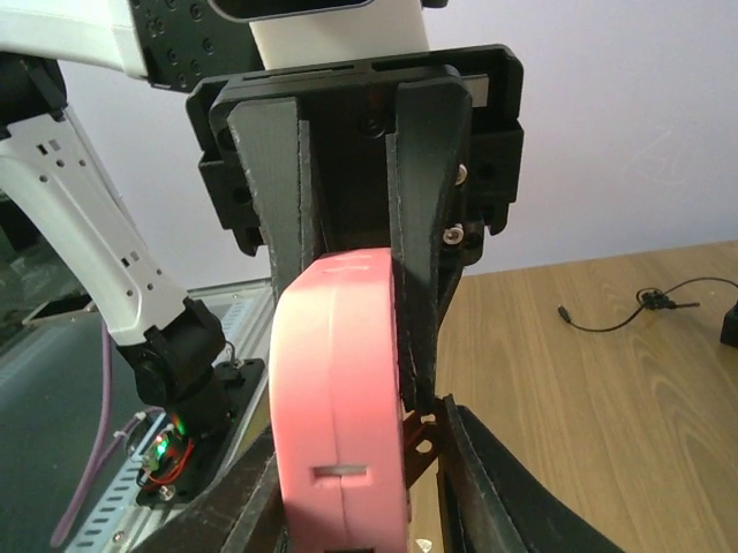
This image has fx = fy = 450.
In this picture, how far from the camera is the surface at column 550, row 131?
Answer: 58.1 cm
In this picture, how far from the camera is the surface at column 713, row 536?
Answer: 29.7 cm
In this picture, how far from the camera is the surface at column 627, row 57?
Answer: 52.5 cm
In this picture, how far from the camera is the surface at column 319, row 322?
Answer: 6.2 cm
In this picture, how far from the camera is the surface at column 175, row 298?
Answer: 42.4 cm
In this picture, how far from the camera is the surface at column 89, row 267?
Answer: 37.3 cm
